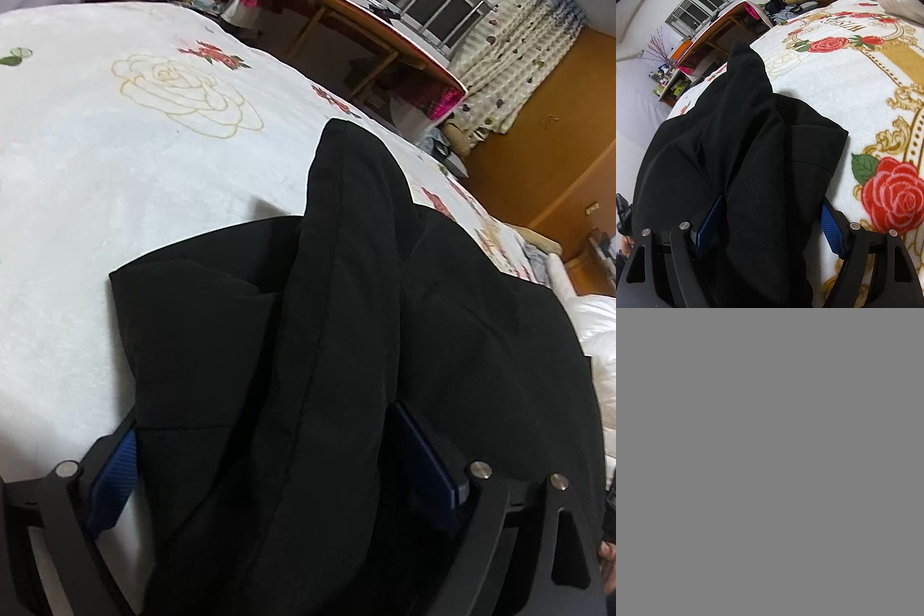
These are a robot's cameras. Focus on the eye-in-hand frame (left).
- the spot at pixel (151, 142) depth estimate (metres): 0.173
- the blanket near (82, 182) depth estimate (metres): 0.122
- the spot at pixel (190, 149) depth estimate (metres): 0.194
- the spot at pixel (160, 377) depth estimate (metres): 0.088
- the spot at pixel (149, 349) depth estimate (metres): 0.092
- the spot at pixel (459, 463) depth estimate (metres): 0.072
